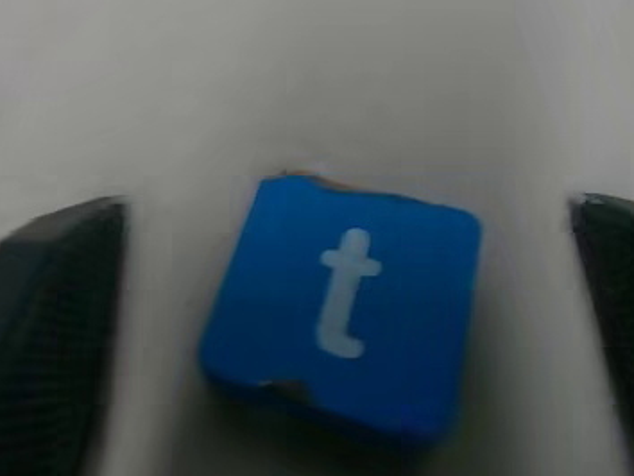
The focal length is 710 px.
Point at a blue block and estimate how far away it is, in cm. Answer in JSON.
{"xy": [341, 317], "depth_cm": 8.6}
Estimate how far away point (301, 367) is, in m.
0.083
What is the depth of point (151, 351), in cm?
9.6
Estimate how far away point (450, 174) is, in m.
0.111
